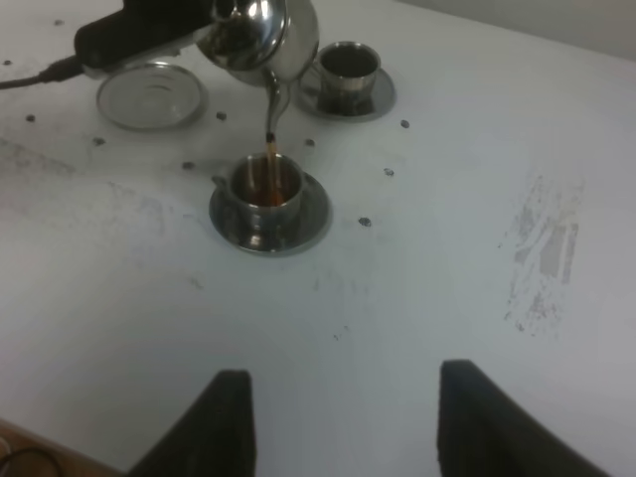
I want to know how far the stainless steel teapot at x=259, y=35 is from the camera. Give it in cm. Leave out the unit. Answer: 36.1
If I'm looking through this camera, how far away is the cupless steel dish at x=151, y=96 (cm)? Leave out the unit. Answer: 56.3
Can you tell how far the surface at x=324, y=93 is from the camera (cm)? Leave out the unit. Answer: 56.4
